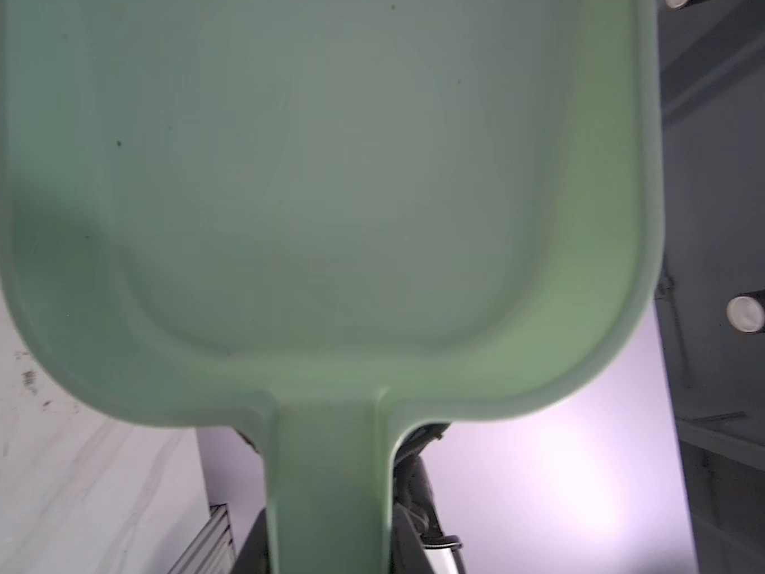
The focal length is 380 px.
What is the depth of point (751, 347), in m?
1.79
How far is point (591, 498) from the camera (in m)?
0.73
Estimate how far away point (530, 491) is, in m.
0.75
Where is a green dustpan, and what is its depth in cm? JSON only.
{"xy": [330, 193], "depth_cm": 10.5}
